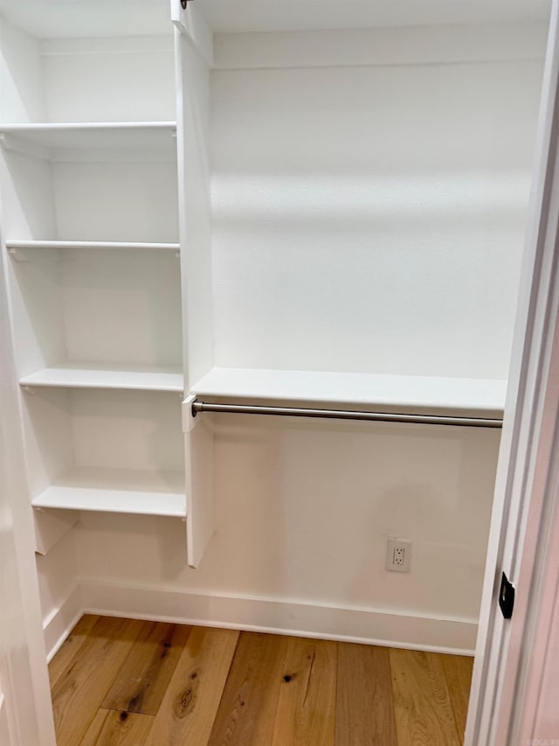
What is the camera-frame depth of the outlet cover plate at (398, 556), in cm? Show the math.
Edges: (396, 539), (396, 572)
True size parallel to the image plane: about 12.5 cm
Size in pixels = 572 - 539 = 33 px
Focal length: about 520 px
Depth = focal length * true size / size in pixels = 520 * 12.5 / 33 = 197.0 cm
